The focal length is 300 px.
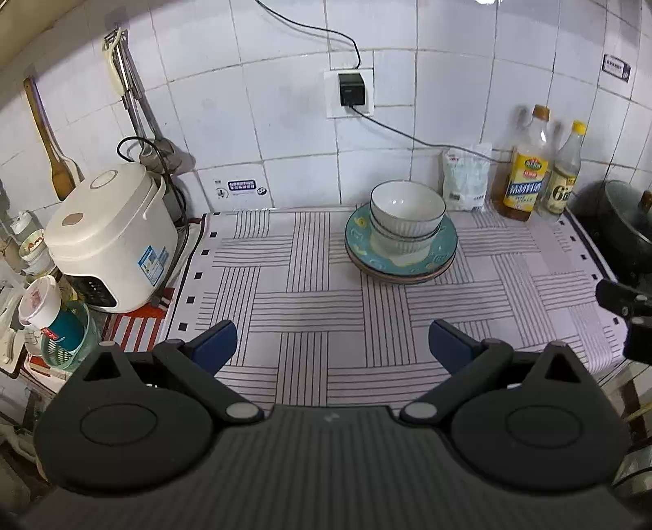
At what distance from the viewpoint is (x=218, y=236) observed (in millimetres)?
614

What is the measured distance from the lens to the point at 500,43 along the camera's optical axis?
1.255ft

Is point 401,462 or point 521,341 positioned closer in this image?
point 401,462

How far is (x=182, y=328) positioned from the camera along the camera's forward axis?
0.459 meters

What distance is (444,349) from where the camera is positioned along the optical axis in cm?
11.8

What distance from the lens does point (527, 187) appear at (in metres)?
0.525

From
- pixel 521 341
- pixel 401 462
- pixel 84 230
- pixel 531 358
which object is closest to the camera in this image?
pixel 401 462

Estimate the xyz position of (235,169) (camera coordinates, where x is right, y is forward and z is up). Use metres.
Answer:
(-0.192, 0.588, 0.170)

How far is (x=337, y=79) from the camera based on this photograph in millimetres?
453

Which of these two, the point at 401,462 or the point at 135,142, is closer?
the point at 401,462

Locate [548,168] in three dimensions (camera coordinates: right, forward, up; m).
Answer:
(0.508, 0.550, 0.195)

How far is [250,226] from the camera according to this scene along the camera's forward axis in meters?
0.627

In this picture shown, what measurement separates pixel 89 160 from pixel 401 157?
2.272ft

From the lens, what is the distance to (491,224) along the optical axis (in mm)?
586

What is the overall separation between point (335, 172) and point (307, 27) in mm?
295

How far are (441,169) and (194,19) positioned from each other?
1.833 feet

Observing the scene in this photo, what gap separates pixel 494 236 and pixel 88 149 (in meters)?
0.897

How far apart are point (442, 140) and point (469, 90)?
0.120m

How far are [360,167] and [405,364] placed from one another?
385 millimetres

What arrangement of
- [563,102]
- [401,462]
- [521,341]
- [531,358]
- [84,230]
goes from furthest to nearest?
[563,102] → [521,341] → [84,230] → [531,358] → [401,462]

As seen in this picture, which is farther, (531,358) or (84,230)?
(84,230)

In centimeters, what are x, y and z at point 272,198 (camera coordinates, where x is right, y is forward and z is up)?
(-12.4, 64.6, 11.7)

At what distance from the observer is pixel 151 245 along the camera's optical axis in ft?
1.561
